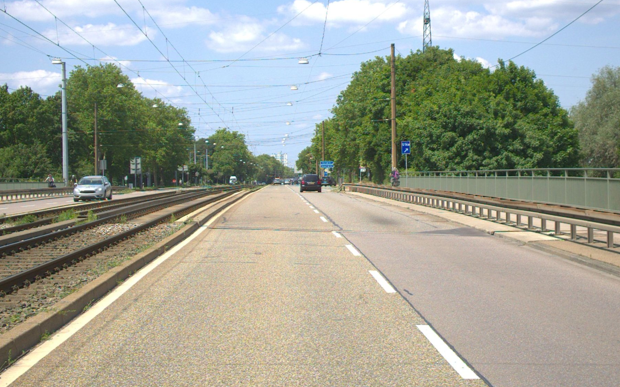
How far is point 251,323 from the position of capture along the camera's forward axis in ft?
38.8

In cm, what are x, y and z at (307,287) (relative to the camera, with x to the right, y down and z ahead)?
(-3, 121, 1529)

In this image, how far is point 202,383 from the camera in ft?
27.9

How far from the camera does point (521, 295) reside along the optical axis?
14.8 meters

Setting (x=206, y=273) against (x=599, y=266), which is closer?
(x=206, y=273)

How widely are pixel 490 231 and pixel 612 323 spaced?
1655 cm

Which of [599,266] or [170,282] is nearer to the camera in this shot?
[170,282]

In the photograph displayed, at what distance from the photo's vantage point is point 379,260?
1948 cm

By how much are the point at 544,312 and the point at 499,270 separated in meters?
5.34

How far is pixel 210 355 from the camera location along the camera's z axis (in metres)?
9.74

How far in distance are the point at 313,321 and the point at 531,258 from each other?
9.43 meters

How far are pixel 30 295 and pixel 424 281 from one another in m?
5.41

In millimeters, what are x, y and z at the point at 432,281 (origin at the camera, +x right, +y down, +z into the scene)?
(1698, 1205, 16376)

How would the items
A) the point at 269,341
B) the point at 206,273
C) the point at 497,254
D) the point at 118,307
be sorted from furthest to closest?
the point at 497,254, the point at 206,273, the point at 118,307, the point at 269,341

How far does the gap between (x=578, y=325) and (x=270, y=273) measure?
6161 millimetres

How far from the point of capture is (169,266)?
1857cm

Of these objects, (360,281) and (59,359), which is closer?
(59,359)

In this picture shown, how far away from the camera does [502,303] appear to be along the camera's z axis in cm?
1396

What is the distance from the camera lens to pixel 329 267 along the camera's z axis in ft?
60.3

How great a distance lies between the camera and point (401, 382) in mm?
8506

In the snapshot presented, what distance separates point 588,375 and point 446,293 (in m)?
5.79

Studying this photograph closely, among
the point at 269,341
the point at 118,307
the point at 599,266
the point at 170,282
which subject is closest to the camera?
the point at 269,341

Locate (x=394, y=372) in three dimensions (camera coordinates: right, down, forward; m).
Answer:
(0.65, 1.36, 9.08)
